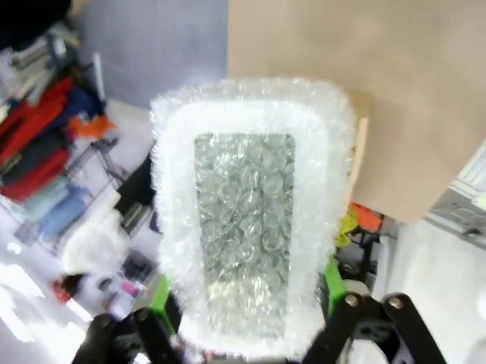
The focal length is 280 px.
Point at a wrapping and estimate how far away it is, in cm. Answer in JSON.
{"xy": [252, 153], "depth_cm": 9.9}
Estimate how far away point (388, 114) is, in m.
0.506
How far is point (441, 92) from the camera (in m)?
0.409
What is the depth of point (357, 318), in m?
0.085
